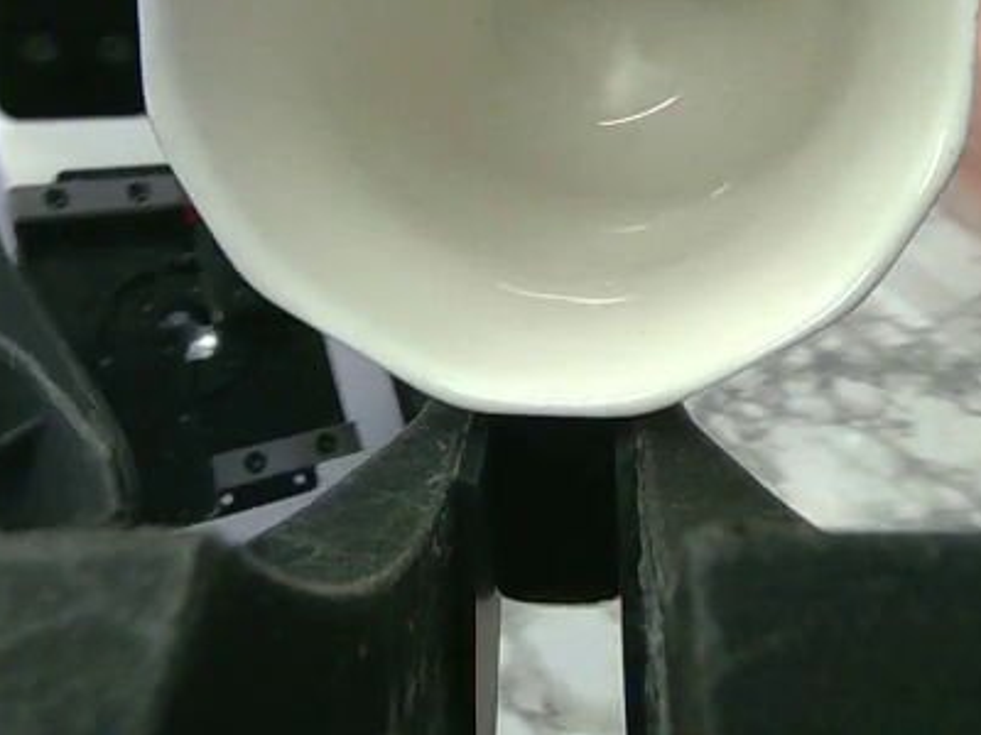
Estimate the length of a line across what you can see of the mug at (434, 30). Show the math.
Physical span ~ 8.6 cm
Edges: (143, 30), (974, 30)
Span in the image = 974 - 143 = 831 px
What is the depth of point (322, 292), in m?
0.11
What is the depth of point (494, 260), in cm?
12.5
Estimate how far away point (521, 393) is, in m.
0.11
